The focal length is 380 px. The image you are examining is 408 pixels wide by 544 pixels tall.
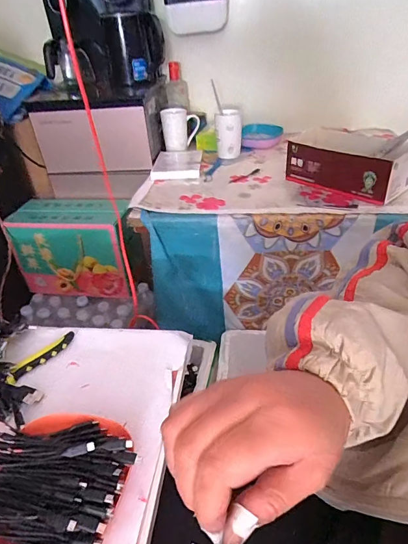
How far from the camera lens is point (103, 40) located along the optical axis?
1030 millimetres

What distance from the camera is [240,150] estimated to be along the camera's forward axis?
41.83 inches

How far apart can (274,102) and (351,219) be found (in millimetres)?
568

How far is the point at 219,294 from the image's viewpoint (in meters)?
0.900

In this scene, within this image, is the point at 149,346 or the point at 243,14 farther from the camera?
the point at 243,14

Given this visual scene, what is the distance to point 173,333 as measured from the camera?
53.6cm

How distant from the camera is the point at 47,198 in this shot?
109.7 cm

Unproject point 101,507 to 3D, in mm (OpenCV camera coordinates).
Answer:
(-88, 202, 318)

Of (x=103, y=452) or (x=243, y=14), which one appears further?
(x=243, y=14)

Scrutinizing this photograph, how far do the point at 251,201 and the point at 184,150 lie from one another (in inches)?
14.57

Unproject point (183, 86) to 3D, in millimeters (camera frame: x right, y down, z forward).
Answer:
(-60, -547, 1131)

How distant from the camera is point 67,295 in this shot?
1097 millimetres

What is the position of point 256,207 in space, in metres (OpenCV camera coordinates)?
(0.115, -0.140, 0.821)

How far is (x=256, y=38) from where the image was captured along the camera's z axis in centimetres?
111.6

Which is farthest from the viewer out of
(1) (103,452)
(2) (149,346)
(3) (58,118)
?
(3) (58,118)

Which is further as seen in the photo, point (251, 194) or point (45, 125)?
point (45, 125)

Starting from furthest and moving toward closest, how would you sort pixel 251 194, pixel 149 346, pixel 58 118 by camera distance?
pixel 58 118 → pixel 251 194 → pixel 149 346

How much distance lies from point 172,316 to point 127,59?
2.252 ft

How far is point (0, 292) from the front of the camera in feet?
3.390

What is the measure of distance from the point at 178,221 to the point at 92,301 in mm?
423

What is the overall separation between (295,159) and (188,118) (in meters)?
0.399

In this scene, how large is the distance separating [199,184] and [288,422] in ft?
2.625

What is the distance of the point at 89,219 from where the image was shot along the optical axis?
3.302 ft
